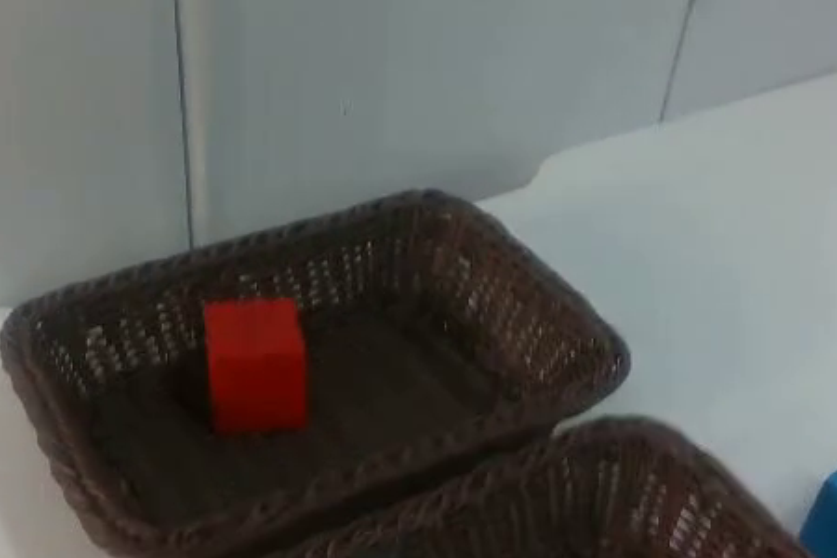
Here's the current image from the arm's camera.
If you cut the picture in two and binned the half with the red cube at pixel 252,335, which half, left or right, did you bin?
left
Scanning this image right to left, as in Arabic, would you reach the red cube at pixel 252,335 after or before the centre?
after
